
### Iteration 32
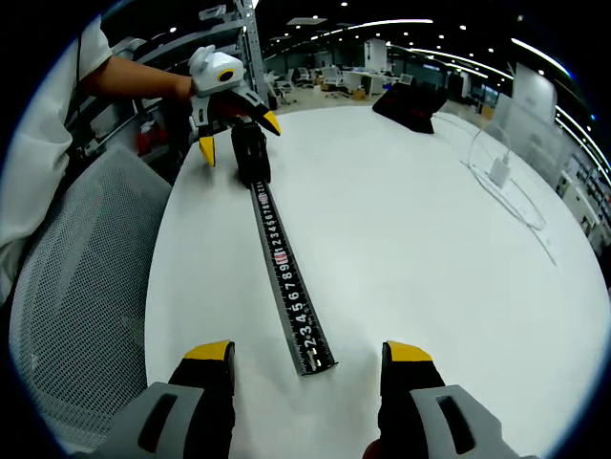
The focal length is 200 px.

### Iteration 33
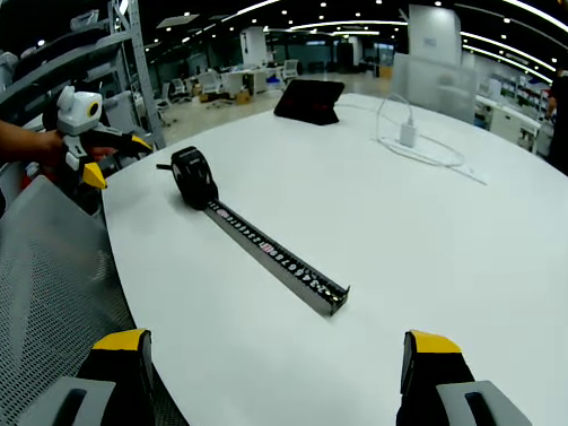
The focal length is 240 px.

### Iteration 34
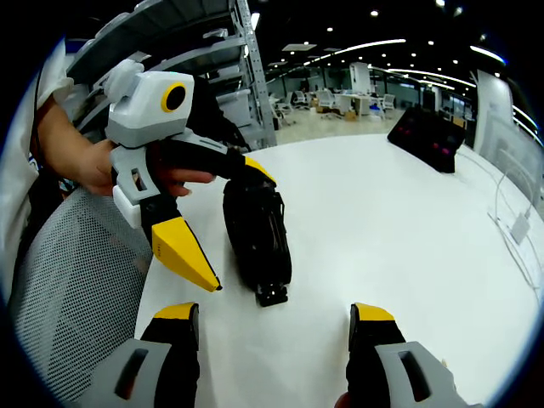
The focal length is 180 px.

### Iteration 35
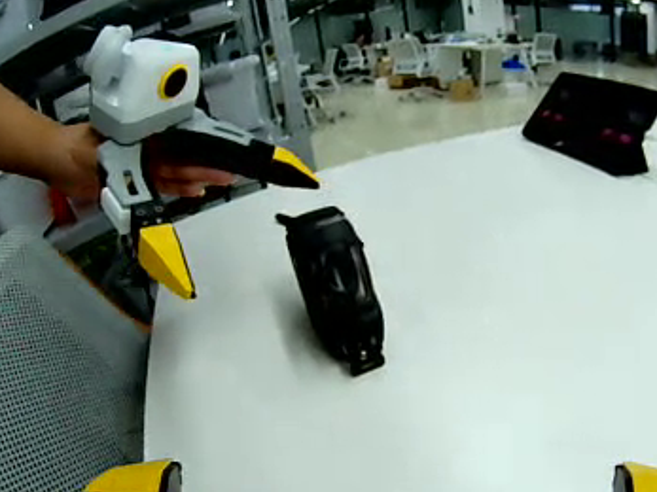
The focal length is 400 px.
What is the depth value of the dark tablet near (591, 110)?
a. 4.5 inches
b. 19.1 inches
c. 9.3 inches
b.

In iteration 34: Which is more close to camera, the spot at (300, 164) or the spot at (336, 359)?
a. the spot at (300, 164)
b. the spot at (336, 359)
b.

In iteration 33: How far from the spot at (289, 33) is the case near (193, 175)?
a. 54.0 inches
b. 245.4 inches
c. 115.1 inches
b.

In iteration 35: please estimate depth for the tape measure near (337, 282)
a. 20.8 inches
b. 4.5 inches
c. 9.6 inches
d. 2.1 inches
c.

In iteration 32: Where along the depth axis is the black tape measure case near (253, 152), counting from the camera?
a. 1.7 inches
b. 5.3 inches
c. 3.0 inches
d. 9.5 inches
d.

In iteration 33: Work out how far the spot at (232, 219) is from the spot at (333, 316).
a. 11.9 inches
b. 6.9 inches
b.

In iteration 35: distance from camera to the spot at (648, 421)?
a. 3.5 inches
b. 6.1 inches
b.

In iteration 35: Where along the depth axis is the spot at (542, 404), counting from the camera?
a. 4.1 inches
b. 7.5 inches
b.

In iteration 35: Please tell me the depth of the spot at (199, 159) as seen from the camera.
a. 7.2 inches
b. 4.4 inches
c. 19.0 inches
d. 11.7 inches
d.

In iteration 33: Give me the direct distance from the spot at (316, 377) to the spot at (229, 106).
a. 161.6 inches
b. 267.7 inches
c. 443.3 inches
a.

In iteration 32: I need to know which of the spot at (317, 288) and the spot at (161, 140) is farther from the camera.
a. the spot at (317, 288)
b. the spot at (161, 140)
b.

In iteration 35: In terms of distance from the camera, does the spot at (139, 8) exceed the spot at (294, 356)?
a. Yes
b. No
a.

